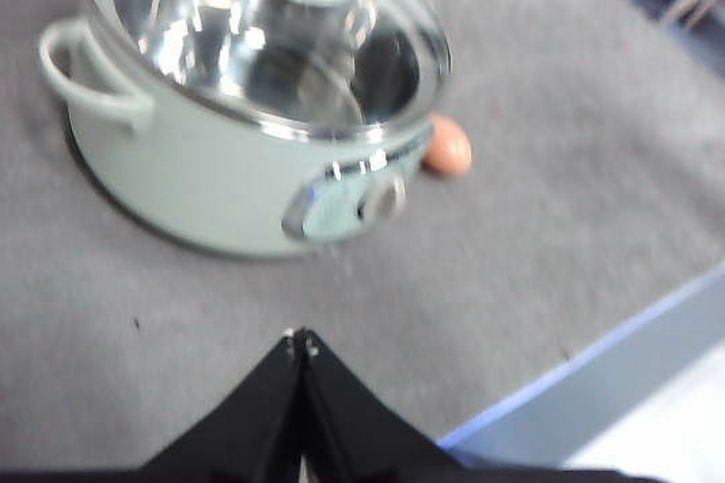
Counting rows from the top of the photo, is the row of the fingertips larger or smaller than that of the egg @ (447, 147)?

The row number is larger for the fingertips.

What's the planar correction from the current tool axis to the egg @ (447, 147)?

It's 0.131 meters to the right and 0.054 meters down.

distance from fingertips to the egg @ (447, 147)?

0.447 meters away.

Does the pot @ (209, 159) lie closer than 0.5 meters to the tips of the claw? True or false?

True

